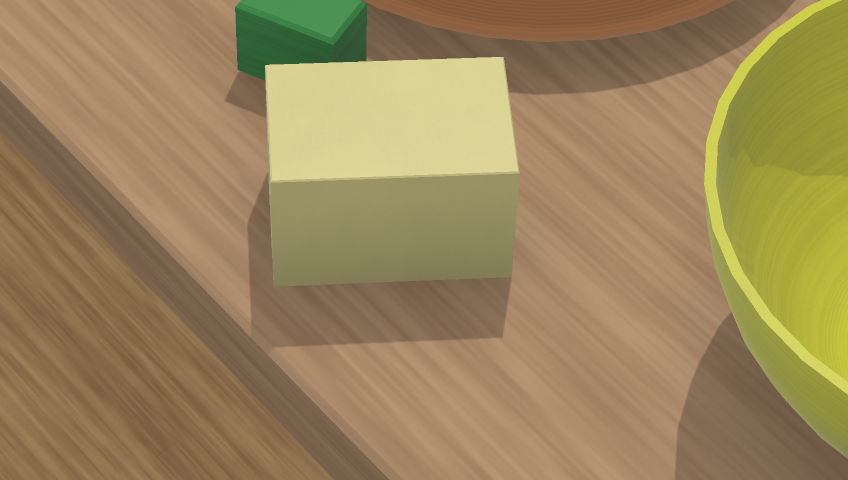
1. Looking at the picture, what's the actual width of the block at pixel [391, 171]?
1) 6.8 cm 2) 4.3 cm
1) 6.8 cm
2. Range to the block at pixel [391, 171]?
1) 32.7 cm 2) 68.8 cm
2) 68.8 cm
